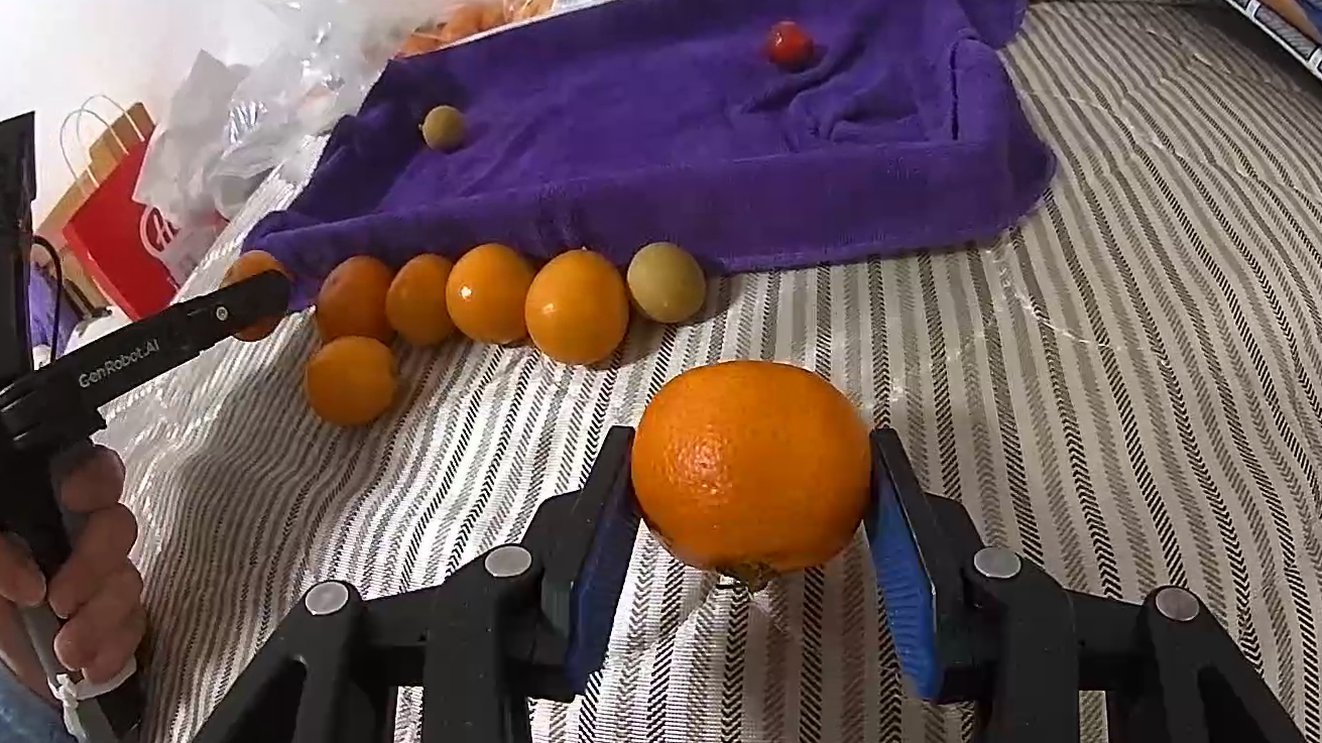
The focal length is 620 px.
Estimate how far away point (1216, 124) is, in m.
0.21
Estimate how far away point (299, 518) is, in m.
0.16
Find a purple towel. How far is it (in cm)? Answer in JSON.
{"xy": [636, 120], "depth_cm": 28.8}
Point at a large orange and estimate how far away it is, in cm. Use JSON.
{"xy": [748, 453], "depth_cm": 9.6}
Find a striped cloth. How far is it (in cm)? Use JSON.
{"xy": [1230, 371], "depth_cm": 13.3}
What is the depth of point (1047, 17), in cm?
30.3
